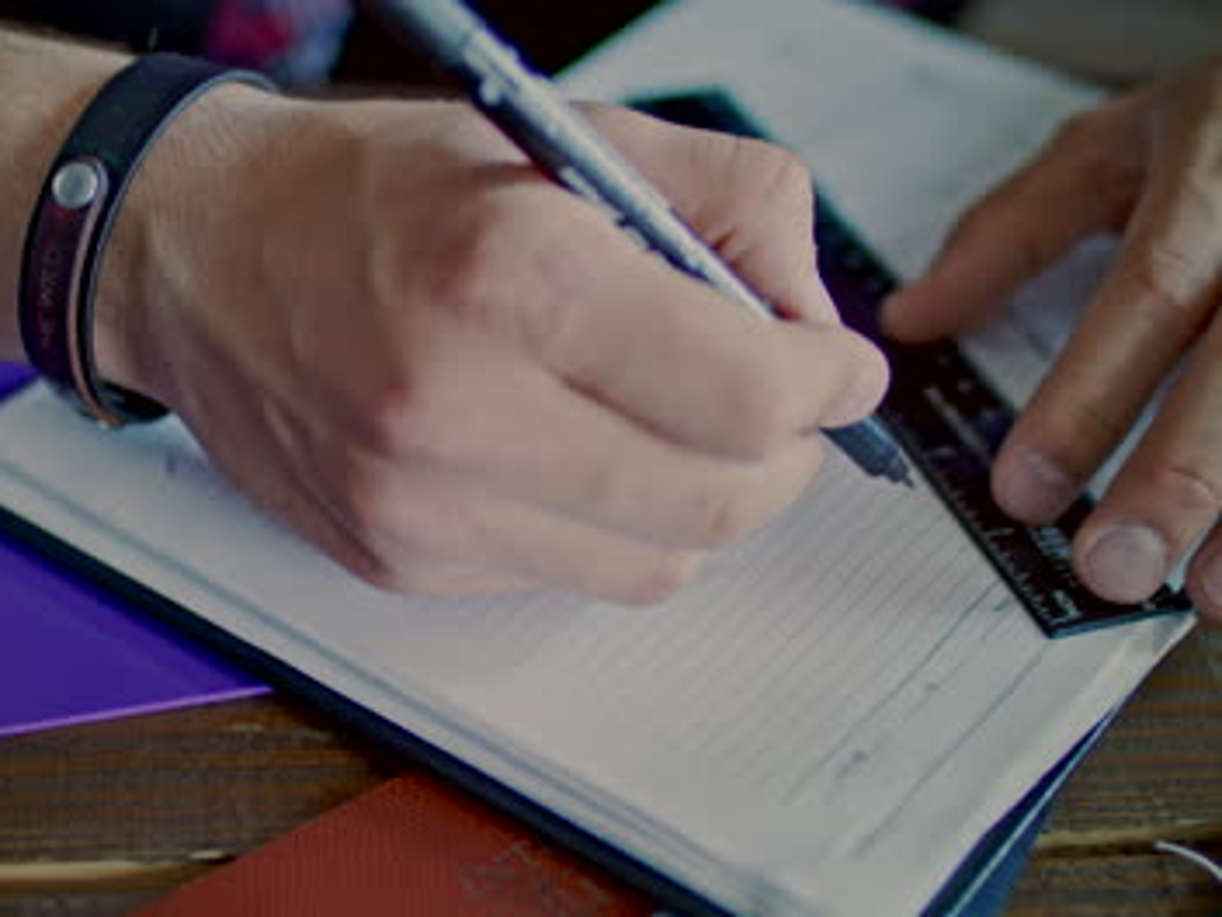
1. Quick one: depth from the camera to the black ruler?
37.6 cm
